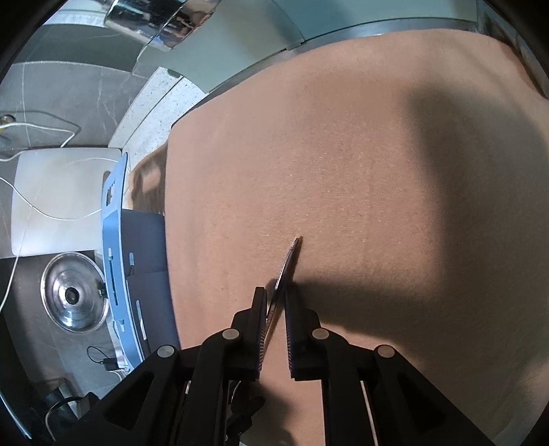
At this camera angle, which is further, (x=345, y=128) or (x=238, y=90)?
(x=238, y=90)

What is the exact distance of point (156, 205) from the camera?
0.909ft

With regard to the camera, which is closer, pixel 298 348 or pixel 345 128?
pixel 298 348

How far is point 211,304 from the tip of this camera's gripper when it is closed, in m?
0.072

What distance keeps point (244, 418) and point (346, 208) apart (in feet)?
0.563

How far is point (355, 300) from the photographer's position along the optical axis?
0.323ft

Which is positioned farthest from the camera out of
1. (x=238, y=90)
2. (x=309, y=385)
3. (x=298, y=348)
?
(x=238, y=90)

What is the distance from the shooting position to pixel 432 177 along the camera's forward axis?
0.238 feet

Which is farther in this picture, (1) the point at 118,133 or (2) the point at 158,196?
(1) the point at 118,133

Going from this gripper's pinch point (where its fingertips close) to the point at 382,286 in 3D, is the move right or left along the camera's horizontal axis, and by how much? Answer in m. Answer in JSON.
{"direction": "right", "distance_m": 0.050}

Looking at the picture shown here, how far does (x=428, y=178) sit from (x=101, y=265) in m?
0.892

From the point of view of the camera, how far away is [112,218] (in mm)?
263

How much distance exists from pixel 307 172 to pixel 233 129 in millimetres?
77

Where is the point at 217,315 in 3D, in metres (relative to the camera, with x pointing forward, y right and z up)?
(0.167, -0.049, -0.066)

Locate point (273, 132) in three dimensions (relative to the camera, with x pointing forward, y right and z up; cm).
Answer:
(12.2, -0.1, 6.6)

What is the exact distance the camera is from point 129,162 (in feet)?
1.284

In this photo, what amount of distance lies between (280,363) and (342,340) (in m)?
0.077

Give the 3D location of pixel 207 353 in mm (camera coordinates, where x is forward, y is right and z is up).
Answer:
(65, -24, -41)

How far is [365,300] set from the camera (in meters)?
0.095

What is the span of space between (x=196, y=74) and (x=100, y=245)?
0.482m

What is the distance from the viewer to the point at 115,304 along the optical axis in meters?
0.288

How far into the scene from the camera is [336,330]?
10.4 cm

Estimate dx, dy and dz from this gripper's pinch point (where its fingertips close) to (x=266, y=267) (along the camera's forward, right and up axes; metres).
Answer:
(0.002, -0.007, 0.018)

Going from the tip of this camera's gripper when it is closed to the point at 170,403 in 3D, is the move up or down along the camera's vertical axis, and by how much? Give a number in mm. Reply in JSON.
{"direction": "down", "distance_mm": 16}

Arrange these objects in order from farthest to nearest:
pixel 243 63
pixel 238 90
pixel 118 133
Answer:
pixel 118 133
pixel 243 63
pixel 238 90

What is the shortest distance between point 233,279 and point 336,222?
8.6 centimetres

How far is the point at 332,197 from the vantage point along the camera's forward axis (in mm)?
103
